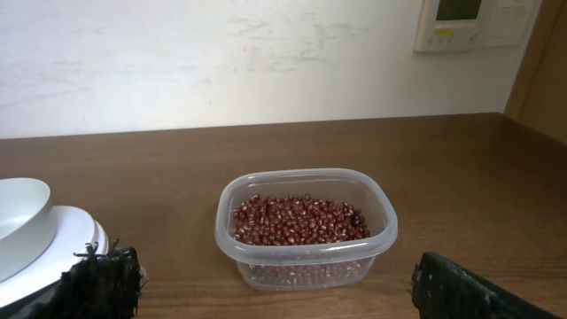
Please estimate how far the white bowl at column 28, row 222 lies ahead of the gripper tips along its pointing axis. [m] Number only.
0.125

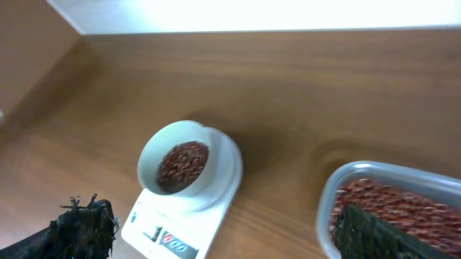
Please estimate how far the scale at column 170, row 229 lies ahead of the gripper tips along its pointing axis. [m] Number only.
0.185

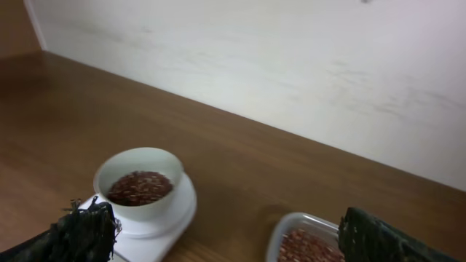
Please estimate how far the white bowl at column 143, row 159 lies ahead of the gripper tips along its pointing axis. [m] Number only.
0.267

